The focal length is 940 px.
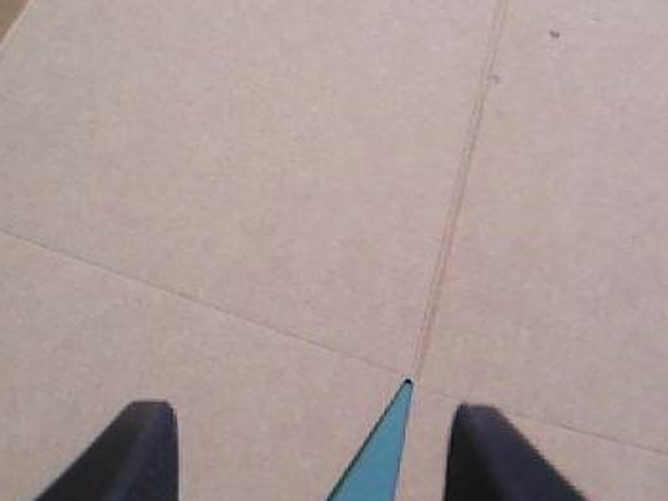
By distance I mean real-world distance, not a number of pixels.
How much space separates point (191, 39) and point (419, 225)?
0.430 feet

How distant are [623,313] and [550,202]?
0.05 m

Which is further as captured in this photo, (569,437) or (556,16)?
(556,16)

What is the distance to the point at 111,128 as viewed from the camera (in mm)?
360

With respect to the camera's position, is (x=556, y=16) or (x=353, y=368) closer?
(x=353, y=368)

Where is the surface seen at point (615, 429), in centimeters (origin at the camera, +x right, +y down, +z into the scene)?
(9.3, 5.9, 31.8)

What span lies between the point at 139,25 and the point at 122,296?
0.14m

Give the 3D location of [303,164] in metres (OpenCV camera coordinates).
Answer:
(-0.012, -0.034, 0.368)

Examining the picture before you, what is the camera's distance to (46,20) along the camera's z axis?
0.39 m

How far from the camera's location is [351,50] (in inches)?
16.01

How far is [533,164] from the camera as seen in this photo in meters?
0.38

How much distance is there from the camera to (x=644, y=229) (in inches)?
14.30

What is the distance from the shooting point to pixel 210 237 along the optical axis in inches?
13.43

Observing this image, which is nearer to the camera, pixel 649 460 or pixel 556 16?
pixel 649 460

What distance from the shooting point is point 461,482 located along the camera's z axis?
4.38 inches

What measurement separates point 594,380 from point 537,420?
0.086 feet

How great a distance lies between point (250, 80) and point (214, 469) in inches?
6.63

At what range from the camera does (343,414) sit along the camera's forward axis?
1.028ft

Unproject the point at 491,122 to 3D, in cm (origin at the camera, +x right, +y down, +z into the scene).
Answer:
(6.5, -5.3, 38.8)

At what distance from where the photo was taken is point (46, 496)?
0.304ft

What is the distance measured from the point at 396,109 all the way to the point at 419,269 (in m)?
0.08
